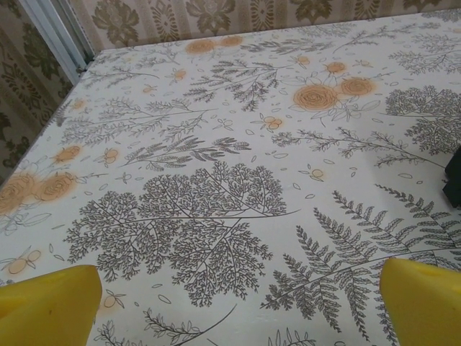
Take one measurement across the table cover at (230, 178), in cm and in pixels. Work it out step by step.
Physical span: about 34.5 cm
Endpoints: (10, 178), (444, 178)
Span in the image = 444 - 10 = 434 px
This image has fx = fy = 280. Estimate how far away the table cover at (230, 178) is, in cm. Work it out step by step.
Distance from the camera = focal length * physical span / span in the image = 280 * 34.5 / 434 = 22.3 cm
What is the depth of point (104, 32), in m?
0.422
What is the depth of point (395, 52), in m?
0.293
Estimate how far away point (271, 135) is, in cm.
23.6
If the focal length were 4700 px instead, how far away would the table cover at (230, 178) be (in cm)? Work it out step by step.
Distance from the camera = focal length * physical span / span in the image = 4700 * 34.5 / 434 = 373.6 cm
